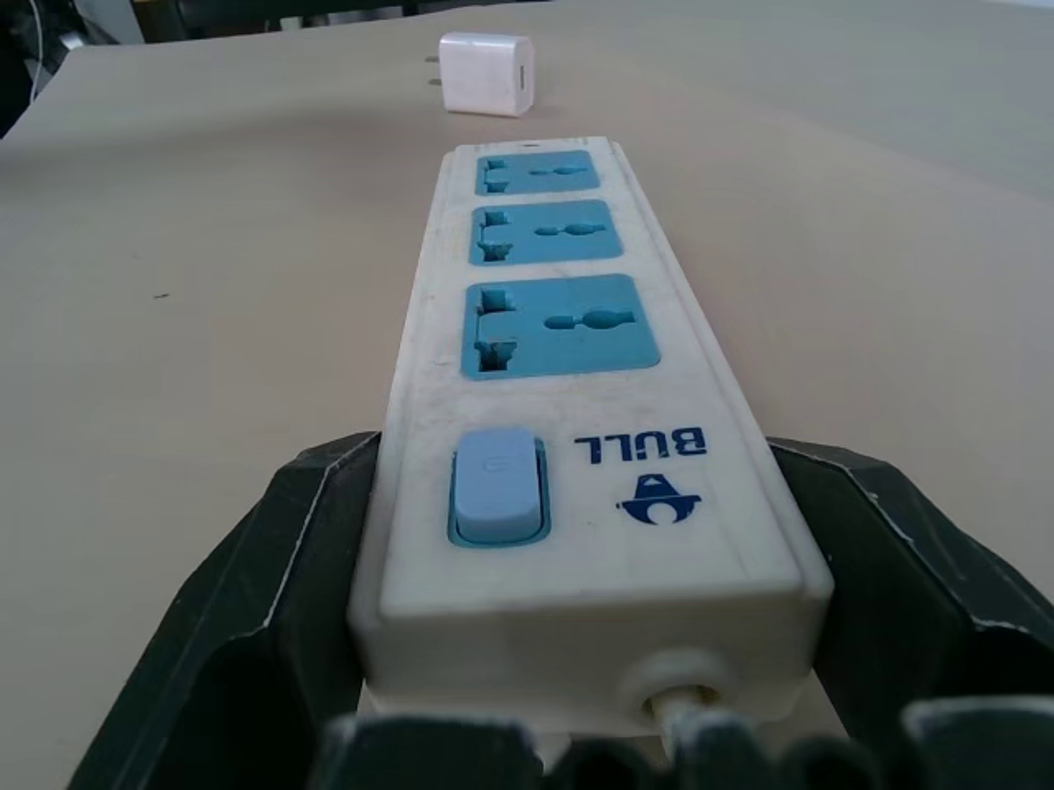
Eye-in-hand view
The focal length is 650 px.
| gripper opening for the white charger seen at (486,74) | 5.1 centimetres |
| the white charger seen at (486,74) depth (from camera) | 33.9 centimetres |
